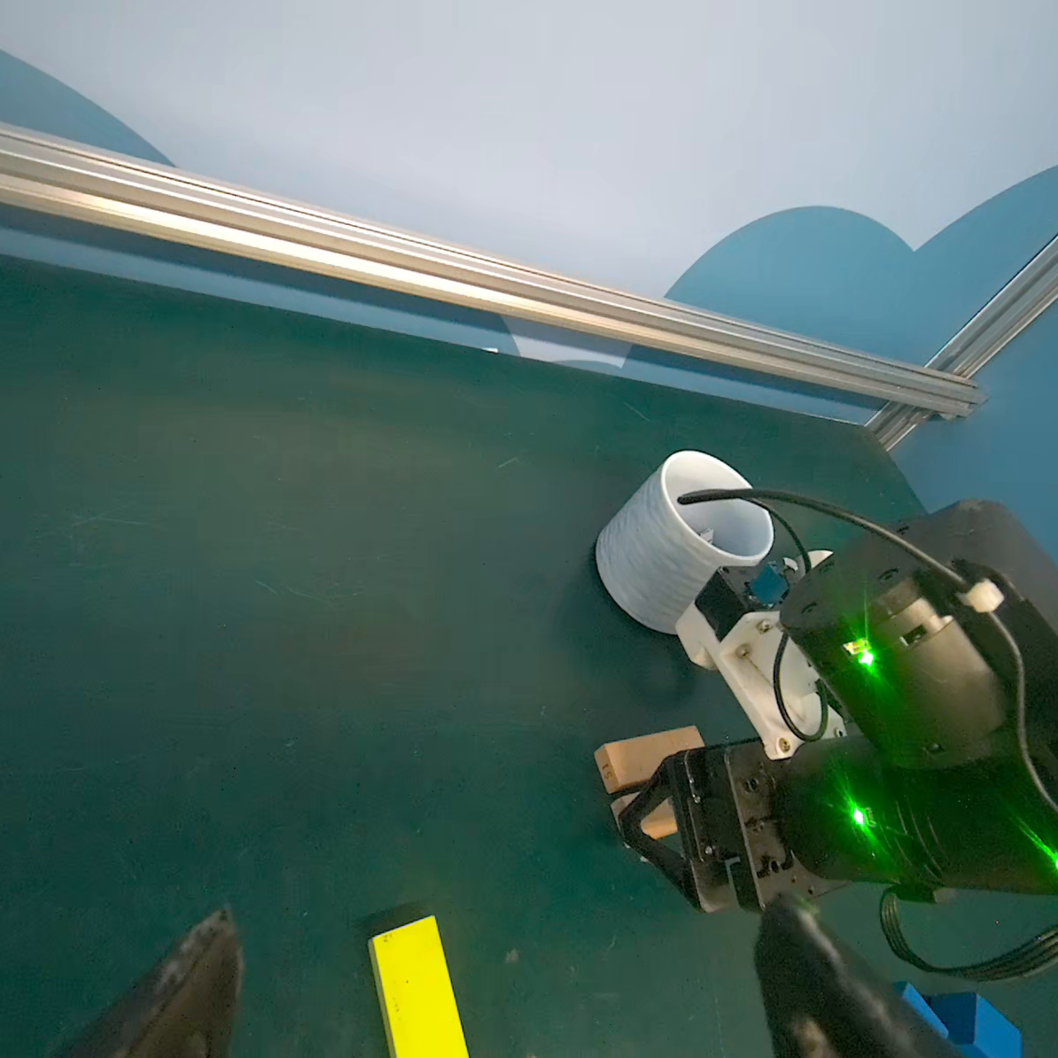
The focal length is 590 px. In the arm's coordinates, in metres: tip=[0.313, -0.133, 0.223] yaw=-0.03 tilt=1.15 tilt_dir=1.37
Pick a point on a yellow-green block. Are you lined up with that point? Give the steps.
Yellow-green block: pixel (411, 972)
Spot straight below the gripper: (316, 1025)
Gap right in the picture ≈ 0.037 m
Gap up in the picture ≈ 0.017 m
Picture right, in the arm's axes = (cos(yaw), sin(yaw)) = (cos(-0.03), sin(-0.03)) = (1.000, -0.030)
Picture up, in the arm's axes = (-sin(yaw), cos(yaw)) = (0.030, 1.000)
Move = gap right * picture right + gap up * picture up = 0.037 * (1.000, -0.030) + 0.017 * (0.030, 1.000) = (0.038, 0.016) m
Target = tip + move = (0.313, -0.133) + (0.038, 0.016) = (0.351, -0.117) m
Distance to move = sqrt(0.038^2 + 0.016^2) = 0.041 m
Lined up (within 0.02 m)? 0.041 >= 0.02, so no
